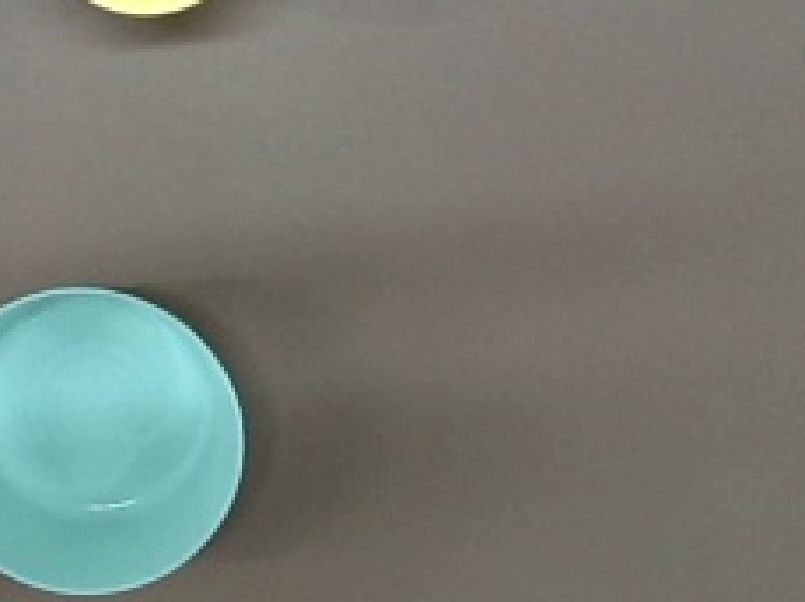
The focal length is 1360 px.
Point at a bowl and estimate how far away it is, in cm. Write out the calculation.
Pixel: (85, 435)
Edge pixels: (84, 288), (84, 593)
Apparent size = 593 - 288 = 305 px
True size ≈ 12.0 cm
Depth = focal length × true size / apparent size = 1360 × 12.0 / 305 = 53.5 cm
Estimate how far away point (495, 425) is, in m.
0.554
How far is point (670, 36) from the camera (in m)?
0.527
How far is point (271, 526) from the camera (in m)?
0.563
